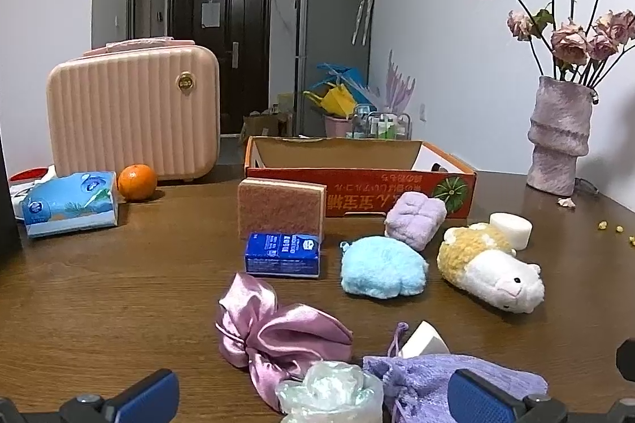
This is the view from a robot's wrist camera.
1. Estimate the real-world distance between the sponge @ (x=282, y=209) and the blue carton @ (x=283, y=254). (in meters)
0.077 m
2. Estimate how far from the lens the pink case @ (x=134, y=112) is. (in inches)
24.2 in
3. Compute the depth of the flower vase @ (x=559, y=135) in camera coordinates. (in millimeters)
706 mm
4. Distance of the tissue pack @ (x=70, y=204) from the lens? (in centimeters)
48.6 cm
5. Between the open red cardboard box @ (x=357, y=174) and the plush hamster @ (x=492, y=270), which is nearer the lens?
the plush hamster
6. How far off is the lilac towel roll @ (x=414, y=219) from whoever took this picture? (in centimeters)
47.9 cm
